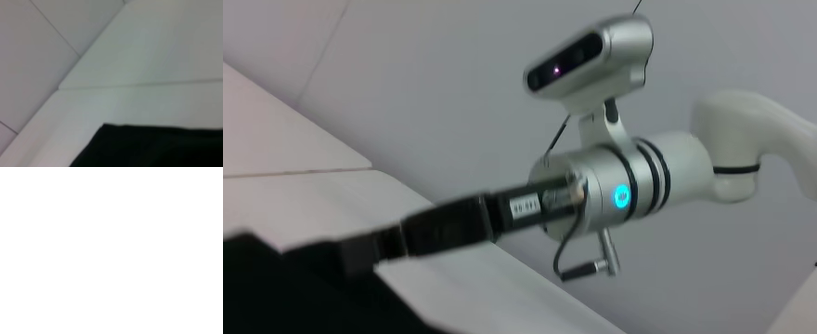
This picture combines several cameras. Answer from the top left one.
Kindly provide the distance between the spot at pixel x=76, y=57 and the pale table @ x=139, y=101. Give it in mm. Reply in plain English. That's roughly 500 millimeters.
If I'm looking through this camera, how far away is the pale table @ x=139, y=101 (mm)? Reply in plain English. It's about 446 millimeters away.
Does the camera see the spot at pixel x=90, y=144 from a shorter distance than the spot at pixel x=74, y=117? yep
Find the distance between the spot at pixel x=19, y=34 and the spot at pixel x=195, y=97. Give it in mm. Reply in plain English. It comes to 614 millimeters.
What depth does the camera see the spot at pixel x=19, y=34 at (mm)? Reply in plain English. It's about 723 millimeters away.
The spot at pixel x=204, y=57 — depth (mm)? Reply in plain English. I'd say 424 millimeters.
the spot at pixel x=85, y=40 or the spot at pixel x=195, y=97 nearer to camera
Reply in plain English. Should be the spot at pixel x=195, y=97.
